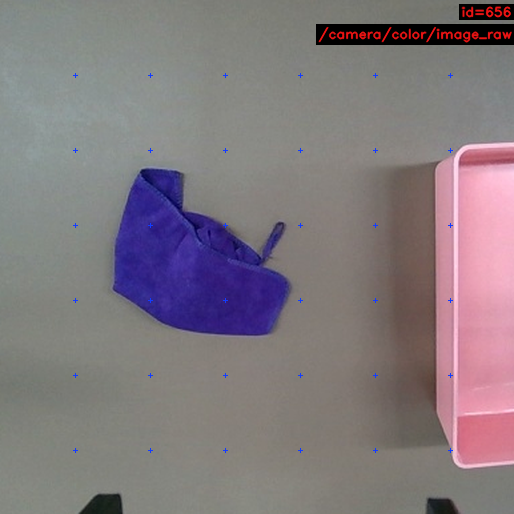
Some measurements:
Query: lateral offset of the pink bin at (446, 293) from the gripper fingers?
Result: 15.1 cm right, more or less.
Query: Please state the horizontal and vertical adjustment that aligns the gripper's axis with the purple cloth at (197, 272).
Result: Jog 10.8 cm left and 6.6 cm up.
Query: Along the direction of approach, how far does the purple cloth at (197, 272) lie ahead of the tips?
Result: Close to 39.1 cm.
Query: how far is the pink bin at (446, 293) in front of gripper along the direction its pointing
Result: That'd be 37.1 cm.
